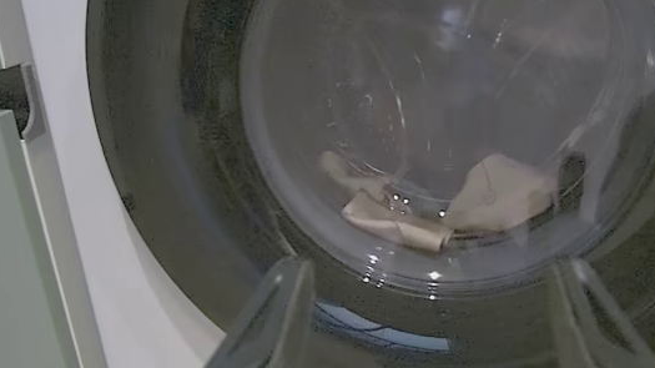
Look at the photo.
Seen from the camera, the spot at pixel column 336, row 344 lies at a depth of 48 centimetres.
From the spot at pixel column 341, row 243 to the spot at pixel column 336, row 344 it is 8 centimetres.
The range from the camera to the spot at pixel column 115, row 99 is 42 centimetres.
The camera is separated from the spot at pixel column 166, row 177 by 44 centimetres.
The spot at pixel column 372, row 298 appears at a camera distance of 47 centimetres.
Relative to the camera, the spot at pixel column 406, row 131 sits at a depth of 45 centimetres.
